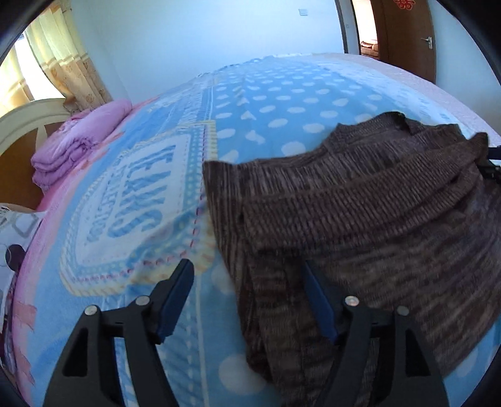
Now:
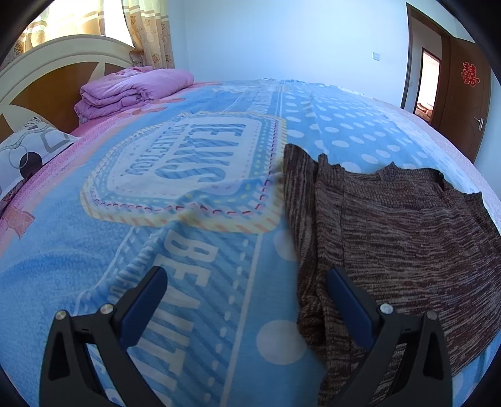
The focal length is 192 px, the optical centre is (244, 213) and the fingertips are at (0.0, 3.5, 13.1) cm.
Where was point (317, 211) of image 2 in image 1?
[249, 231]
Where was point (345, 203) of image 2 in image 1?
[283, 205]
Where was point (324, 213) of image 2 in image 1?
[257, 230]
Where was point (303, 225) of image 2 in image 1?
[233, 255]
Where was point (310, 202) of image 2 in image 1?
[239, 222]
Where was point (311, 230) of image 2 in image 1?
[242, 260]
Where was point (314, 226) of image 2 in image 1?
[245, 252]
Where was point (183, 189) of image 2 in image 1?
[131, 244]
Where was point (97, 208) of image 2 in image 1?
[76, 286]
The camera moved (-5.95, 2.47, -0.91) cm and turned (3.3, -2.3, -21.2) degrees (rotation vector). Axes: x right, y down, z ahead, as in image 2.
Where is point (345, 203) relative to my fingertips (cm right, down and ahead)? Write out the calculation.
Match in image 1: (283, 205)
Lens distortion: too large to triangulate
Estimated depth ≈ 15.8 cm
Right of the camera ≈ 9.2 cm
Down from the camera ≈ -0.9 cm
From the fingertips = (right, down, depth) - fingertips = (9.2, -0.9, 15.8) - (0.0, 3.5, 13.1) = (9.2, -4.4, 2.7) cm
Between the fingers? no
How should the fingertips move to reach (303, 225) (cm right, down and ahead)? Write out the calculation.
Match in image 1: (233, 255)
Lens distortion: small
Without the rotation = (233, 255) rotated by (-3.3, 2.3, 21.2) degrees = (224, 261)
Shift in x = 224 - 303 = -79 px
Pixels from centre = 224 - 244 = -20 px
Depth = (focal length · move right - pixels from centre · move ahead) / shift = (192 · (-5.95) - (-20) · (-0.91)) / (-79) = (-1142.4 - 18.2) / (-79) = -1160.6 / (-79) = 14.7 cm
Right of the camera = (x - centre x) · depth / focal length = (303 - 244) · 14.7 / 192 = 4.5 cm
Down from the camera = (y - centre y) · depth / focal length = (225 - 213) · 14.7 / 192 = 0.9 cm
From the fingertips = (right, down, depth) - fingertips = (4.5, 0.9, 14.7) - (0.0, 3.5, 13.1) = (4.5, -2.6, 1.6) cm
Between the fingers? no
